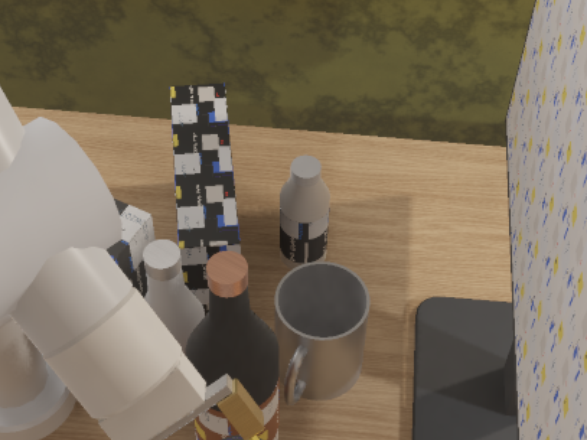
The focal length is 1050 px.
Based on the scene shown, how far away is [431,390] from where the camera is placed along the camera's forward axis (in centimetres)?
103.0

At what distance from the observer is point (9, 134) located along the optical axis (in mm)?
580

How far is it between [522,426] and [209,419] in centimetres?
26.3

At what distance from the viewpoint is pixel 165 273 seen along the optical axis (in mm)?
851

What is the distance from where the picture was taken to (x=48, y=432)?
998 millimetres

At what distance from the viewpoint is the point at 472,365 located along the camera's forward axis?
1048 mm

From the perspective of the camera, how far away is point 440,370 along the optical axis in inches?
41.11

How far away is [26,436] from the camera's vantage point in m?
0.98

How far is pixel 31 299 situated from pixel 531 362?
17.41 inches

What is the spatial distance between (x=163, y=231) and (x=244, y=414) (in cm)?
56.3

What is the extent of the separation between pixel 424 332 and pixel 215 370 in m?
0.32

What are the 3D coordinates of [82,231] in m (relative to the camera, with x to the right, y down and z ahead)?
(-0.117, 0.007, 0.586)

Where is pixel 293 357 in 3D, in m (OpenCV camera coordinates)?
(0.000, 0.125, 0.951)

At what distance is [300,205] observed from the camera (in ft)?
3.44

